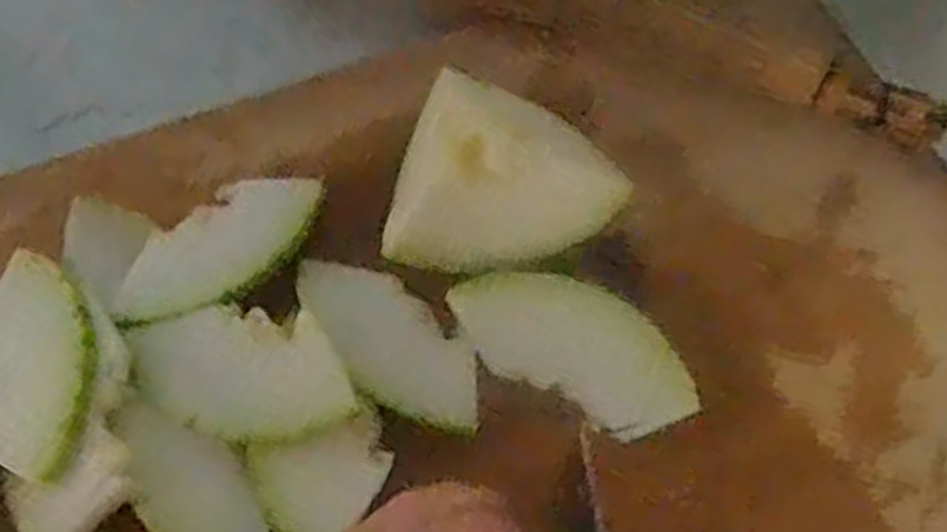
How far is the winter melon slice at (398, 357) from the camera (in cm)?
50.8
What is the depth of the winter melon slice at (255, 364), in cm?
49.2
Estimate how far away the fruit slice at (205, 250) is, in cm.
52.5
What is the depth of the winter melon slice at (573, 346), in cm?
50.6
